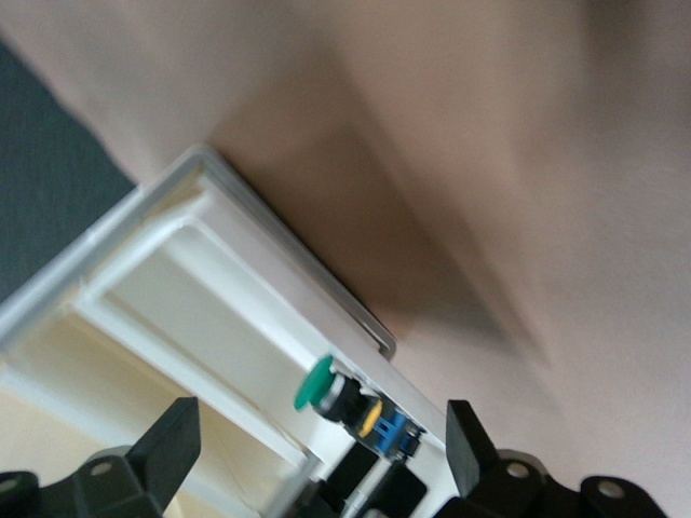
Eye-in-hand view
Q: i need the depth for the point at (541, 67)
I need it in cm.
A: approximately 12.2 centimetres
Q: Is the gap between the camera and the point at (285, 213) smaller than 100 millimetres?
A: no
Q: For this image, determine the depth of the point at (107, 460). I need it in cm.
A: approximately 10.6 centimetres
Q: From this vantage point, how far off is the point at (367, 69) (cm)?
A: approximately 16.8 centimetres
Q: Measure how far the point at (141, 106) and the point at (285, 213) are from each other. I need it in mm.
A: approximately 174 millimetres
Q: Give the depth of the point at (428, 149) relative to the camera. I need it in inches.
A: approximately 7.2 inches
